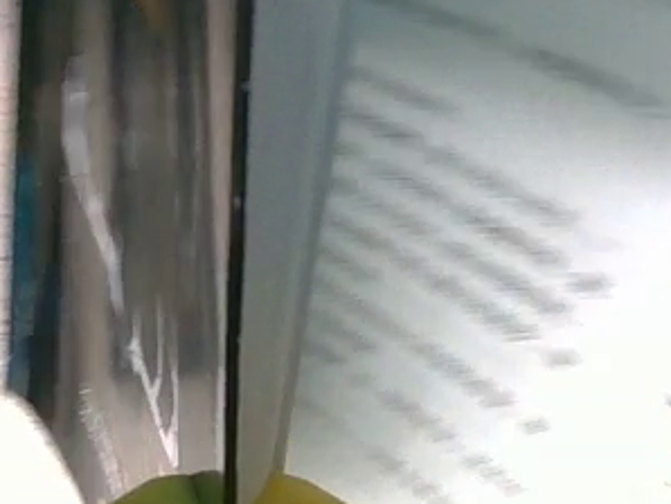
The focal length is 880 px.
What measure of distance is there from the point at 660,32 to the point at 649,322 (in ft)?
0.183

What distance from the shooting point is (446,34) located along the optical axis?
0.167m

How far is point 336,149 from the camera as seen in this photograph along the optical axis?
18.4cm

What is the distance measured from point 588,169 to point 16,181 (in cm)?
12.9

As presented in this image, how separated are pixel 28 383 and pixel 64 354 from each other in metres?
0.024

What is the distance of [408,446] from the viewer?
0.208 metres

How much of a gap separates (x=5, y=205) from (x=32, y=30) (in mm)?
51

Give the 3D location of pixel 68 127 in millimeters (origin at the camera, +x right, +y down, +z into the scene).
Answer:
(-57, -27, 182)

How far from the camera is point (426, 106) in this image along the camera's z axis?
6.85 inches

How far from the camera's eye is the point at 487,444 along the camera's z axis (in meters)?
0.201

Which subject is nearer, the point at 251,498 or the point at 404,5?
the point at 251,498

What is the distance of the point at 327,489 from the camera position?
221mm

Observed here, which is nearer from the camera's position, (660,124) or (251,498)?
(251,498)

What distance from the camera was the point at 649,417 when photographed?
18.7 centimetres

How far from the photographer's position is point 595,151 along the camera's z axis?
168mm

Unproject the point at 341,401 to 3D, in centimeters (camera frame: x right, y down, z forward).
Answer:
(0.1, 3.5, 20.9)

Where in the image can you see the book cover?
(138, 169)
